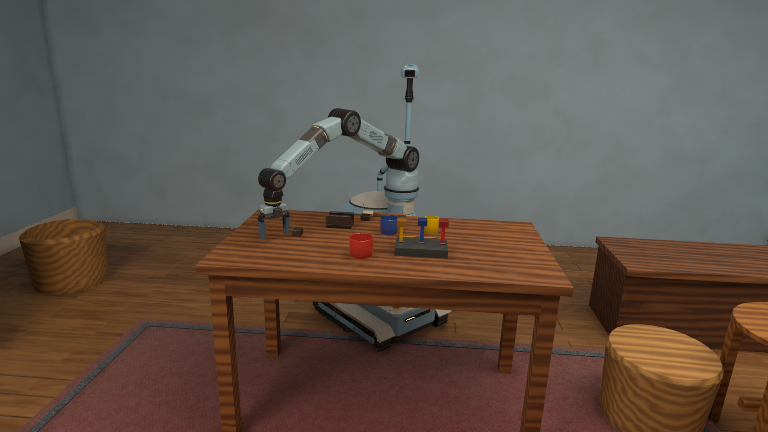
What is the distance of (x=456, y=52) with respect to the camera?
386.7cm

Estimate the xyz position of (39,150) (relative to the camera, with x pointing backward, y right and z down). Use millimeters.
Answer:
(-4071, -2822, -537)

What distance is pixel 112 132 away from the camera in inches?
169.00

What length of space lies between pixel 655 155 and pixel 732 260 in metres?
1.407

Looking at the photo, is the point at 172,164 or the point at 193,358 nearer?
the point at 193,358

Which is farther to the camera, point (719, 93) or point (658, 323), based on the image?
point (719, 93)

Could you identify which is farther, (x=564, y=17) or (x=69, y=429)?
(x=564, y=17)

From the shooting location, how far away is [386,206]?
2686 mm

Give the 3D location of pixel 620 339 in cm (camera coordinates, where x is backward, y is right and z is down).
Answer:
(-216.6, 103.1, 53.8)

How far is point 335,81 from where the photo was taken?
4.009 m

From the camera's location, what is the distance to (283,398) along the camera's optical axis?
2243 millimetres

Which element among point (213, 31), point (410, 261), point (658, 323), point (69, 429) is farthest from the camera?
point (213, 31)

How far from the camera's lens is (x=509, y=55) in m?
3.842

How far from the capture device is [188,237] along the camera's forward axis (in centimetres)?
421.2

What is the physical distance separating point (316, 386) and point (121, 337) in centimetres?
116.6

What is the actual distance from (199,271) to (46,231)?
2.307 m

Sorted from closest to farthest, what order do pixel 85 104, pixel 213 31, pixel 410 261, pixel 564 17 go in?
pixel 410 261, pixel 564 17, pixel 213 31, pixel 85 104

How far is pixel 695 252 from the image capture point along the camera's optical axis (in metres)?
2.899

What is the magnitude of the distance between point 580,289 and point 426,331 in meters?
1.273

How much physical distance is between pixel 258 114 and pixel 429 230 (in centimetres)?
253.9

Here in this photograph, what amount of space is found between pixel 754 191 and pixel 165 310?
448.0 cm

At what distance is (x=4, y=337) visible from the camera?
2681 millimetres

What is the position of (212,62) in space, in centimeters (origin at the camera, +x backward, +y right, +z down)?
(-404.4, -139.6, -124.9)
